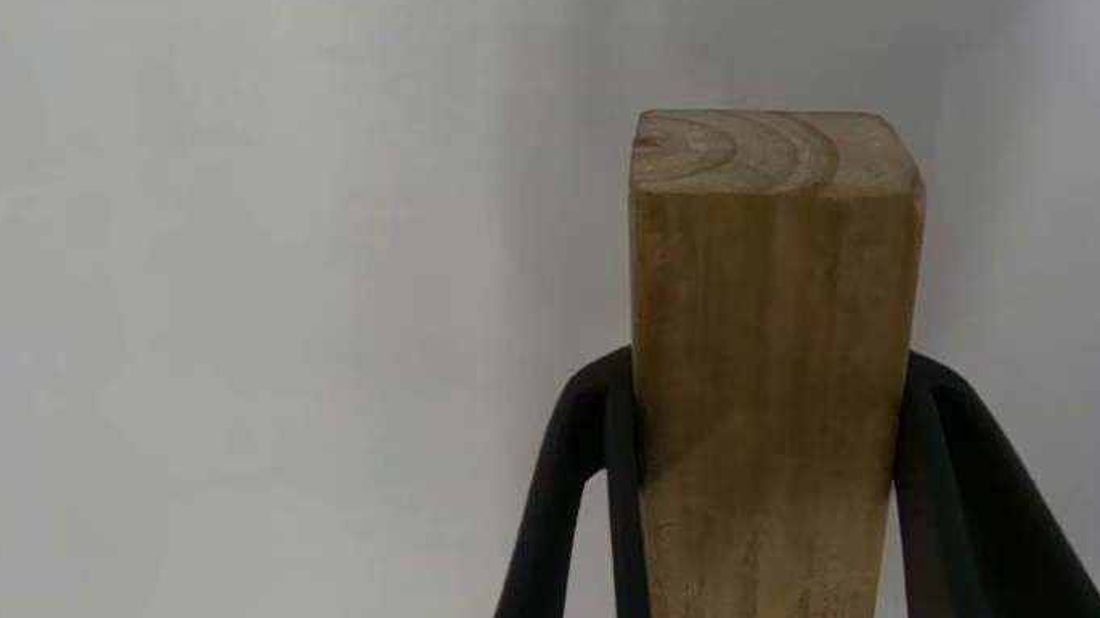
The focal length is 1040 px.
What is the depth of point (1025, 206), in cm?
16.0
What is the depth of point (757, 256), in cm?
10.3
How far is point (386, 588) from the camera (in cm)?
17.9
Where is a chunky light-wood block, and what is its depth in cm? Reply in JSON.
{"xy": [779, 193], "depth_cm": 10.0}
